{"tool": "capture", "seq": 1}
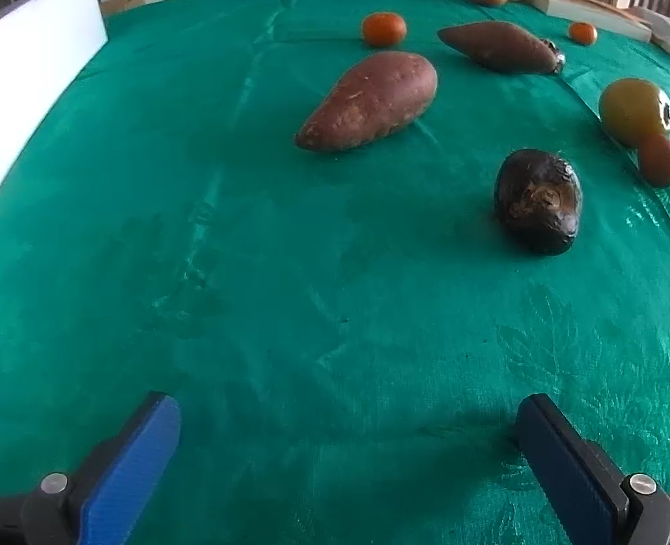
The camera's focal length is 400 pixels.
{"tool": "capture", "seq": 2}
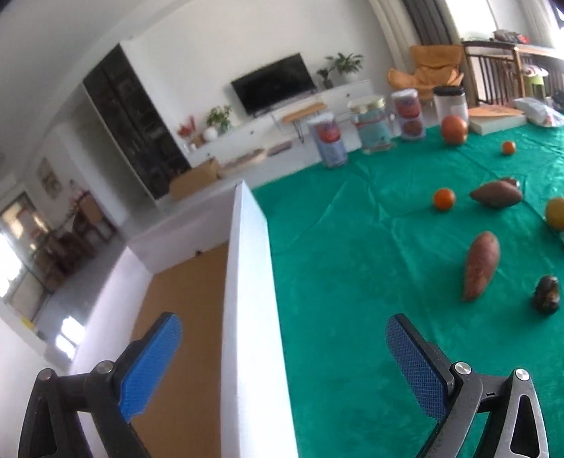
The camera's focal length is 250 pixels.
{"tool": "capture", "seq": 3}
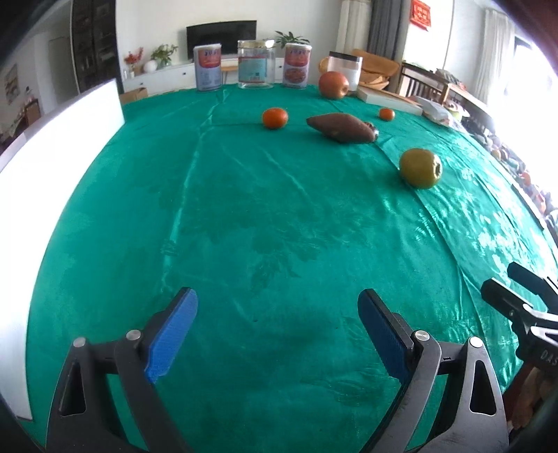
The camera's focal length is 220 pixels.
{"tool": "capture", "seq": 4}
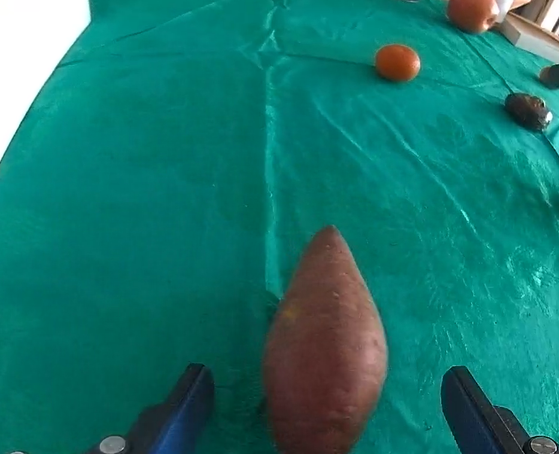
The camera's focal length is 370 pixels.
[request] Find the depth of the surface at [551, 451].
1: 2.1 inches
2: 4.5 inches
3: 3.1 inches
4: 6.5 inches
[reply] 1: 2.1 inches
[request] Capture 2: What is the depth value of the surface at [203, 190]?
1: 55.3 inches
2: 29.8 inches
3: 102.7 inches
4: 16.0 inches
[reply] 3: 102.7 inches
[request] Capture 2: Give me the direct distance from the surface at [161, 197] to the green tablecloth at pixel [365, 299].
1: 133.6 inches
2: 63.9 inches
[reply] 1: 133.6 inches
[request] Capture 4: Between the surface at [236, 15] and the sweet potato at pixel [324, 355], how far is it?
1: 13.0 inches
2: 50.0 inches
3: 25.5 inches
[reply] 1: 13.0 inches
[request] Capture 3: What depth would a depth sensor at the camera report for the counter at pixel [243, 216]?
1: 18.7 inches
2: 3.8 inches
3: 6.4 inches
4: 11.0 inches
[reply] 3: 6.4 inches
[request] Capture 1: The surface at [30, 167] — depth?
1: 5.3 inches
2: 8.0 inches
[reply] 2: 8.0 inches
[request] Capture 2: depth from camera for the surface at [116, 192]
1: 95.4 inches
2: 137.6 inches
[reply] 2: 137.6 inches
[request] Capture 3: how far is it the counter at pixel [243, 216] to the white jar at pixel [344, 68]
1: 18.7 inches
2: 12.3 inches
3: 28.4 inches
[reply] 1: 18.7 inches
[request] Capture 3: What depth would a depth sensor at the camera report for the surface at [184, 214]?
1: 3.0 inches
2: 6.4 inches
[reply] 2: 6.4 inches
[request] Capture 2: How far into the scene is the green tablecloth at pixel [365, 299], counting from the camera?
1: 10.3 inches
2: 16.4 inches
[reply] 1: 10.3 inches
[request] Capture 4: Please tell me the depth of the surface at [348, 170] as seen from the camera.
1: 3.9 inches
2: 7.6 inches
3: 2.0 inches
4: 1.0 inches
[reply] 2: 7.6 inches
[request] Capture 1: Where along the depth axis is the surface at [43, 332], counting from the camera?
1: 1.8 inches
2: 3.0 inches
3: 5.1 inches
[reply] 3: 5.1 inches
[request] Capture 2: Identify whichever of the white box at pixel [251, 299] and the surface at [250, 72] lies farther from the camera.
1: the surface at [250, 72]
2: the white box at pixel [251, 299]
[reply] 1: the surface at [250, 72]
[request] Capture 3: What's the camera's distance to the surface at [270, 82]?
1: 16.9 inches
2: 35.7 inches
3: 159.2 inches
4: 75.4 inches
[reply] 1: 16.9 inches
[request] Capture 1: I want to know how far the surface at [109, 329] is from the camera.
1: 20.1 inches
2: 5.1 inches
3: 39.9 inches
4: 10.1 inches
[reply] 2: 5.1 inches
